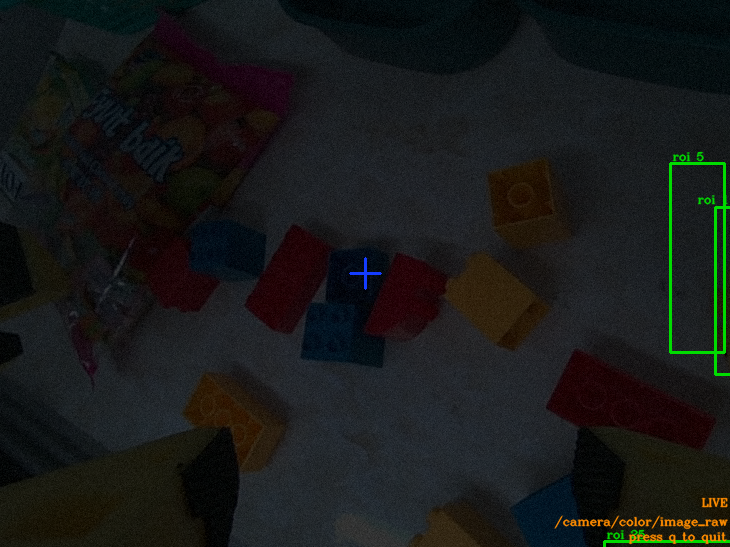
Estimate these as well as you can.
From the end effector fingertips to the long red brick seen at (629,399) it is 7.3 inches.
